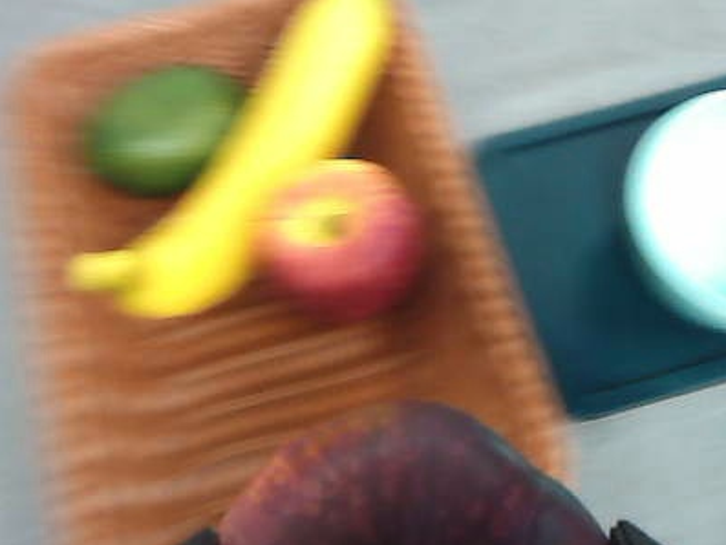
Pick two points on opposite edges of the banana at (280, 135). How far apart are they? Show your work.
Physical size ≈ 19.3 cm
Opposite edges: (125, 310), (393, 9)
Size in the image = √((393 − 125)² + (310 − 9)²) = 403 px
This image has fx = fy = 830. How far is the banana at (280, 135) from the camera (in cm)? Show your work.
Depth = focal length × physical size ÷ size in the image = 830 × 19.3 ÷ 403 = 39.7 cm
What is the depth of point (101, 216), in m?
0.411
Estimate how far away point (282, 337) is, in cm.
40.5
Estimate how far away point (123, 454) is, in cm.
35.8
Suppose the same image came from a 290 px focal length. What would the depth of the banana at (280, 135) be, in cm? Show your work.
Depth = focal length × physical size ÷ size in the image = 290 × 19.3 ÷ 403 = 13.9 cm
